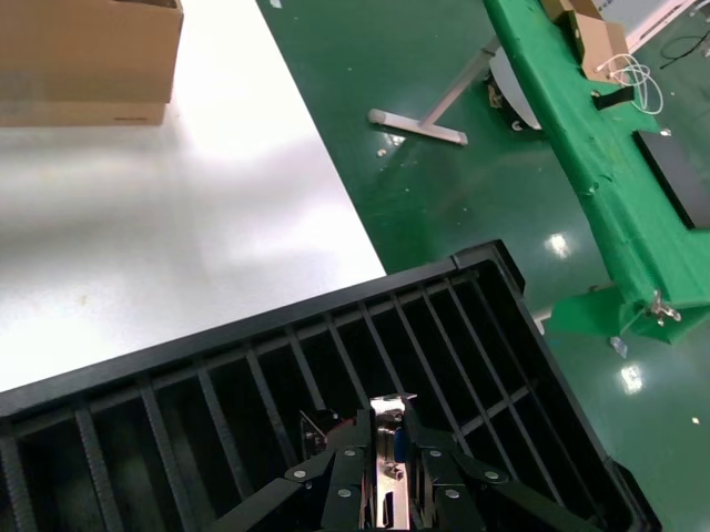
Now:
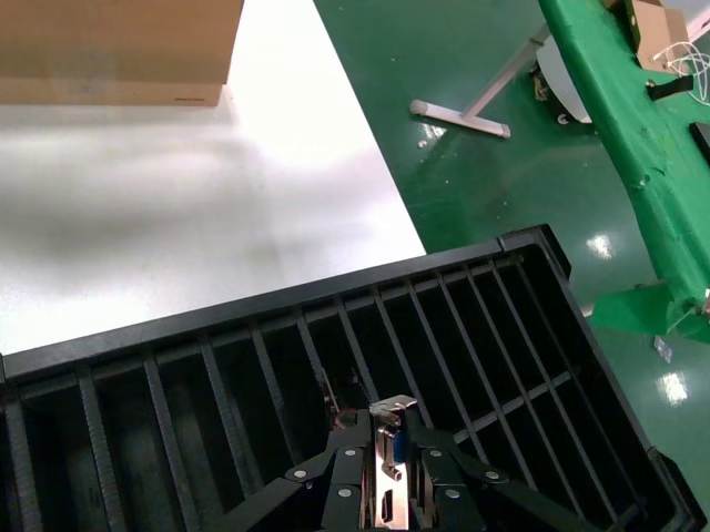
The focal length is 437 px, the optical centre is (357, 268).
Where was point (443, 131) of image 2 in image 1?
[401, 139]
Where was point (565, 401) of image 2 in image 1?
[523, 417]
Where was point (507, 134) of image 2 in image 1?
[464, 141]
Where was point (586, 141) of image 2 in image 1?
[539, 146]
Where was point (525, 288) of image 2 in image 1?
[481, 304]
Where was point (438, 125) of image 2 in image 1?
[397, 134]
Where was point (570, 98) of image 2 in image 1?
[522, 105]
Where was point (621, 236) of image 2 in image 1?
[576, 237]
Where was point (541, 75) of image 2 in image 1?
[495, 84]
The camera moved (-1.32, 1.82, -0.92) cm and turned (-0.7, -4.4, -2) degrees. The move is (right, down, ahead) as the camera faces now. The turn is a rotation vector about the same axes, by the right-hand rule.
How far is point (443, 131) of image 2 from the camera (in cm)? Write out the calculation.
Same point in image 1: (401, 139)
Lens distortion: small
With the camera's turn undone = (401, 139) rotated by (0.7, 4.4, 2) degrees = (440, 134)
Disparity in x = 440 - 443 = -3 px, too small to triangulate
Depth ≈ 188.6 cm
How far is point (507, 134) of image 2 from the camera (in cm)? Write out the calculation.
Same point in image 1: (464, 141)
Lens distortion: small
With the camera's turn undone = (464, 141) rotated by (0.7, 4.4, 2) degrees = (505, 137)
Disparity in y = 137 - 134 = 3 px, too small to triangulate
Depth ≈ 205.1 cm
